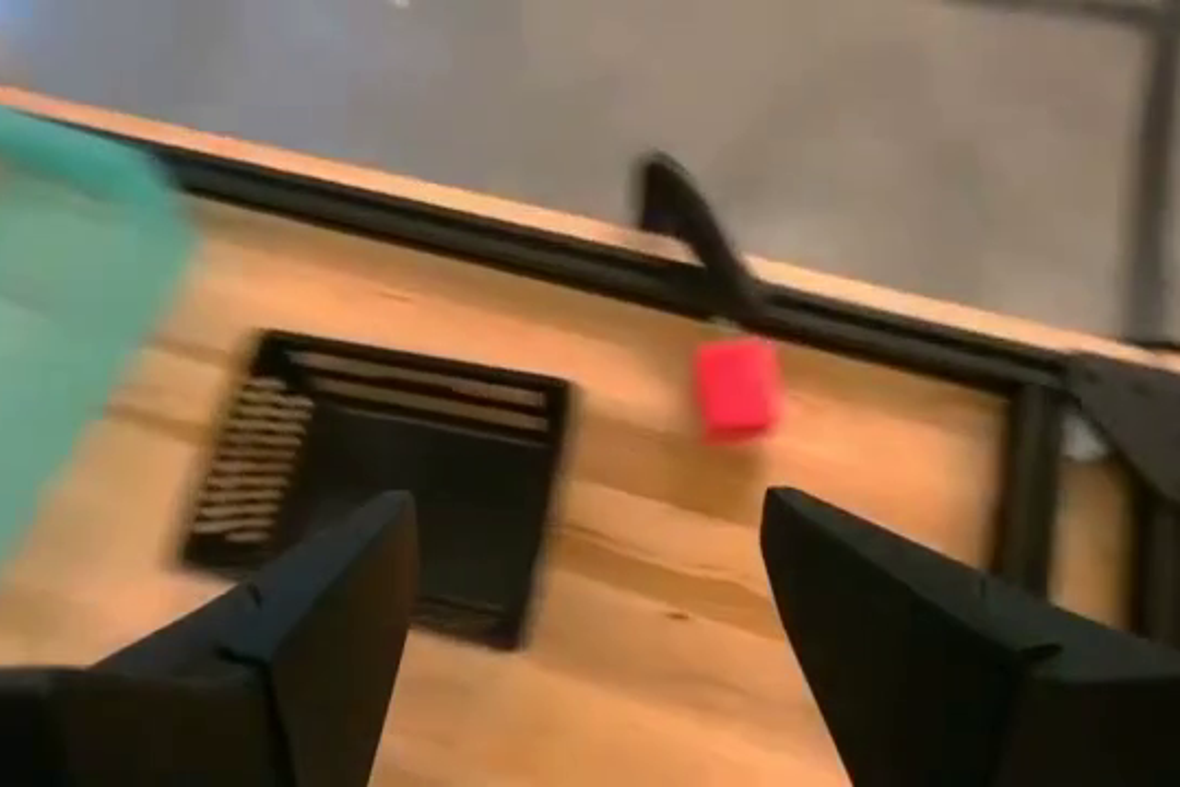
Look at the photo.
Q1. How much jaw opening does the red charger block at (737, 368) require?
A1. Roughly 3.7 centimeters.

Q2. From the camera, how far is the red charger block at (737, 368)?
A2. Roughly 32.1 centimeters.

